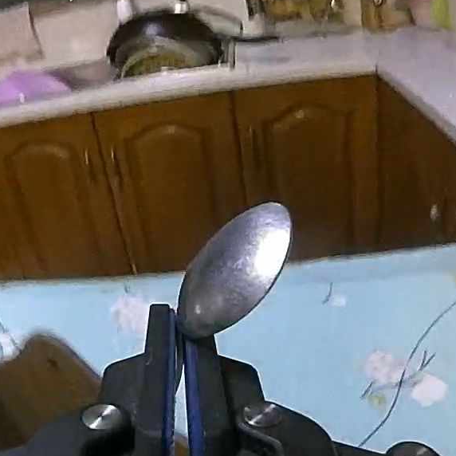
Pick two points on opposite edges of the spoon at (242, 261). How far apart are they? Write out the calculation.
Real span ~ 3.7 cm
Edges: (181, 329), (288, 212)
Span in pixels = sqrt((288 - 181)**2 + (329 - 212)**2) = 159 px
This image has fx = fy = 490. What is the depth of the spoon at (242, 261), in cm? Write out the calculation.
Distance = focal length * real span / span in pixels = 490 * 3.7 / 159 = 11.4 cm
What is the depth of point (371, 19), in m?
1.371
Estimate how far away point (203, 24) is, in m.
1.247
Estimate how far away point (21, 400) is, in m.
0.231
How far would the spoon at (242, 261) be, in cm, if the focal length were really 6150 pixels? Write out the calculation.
Distance = focal length * real span / span in pixels = 6150 * 3.7 / 159 = 143.1 cm
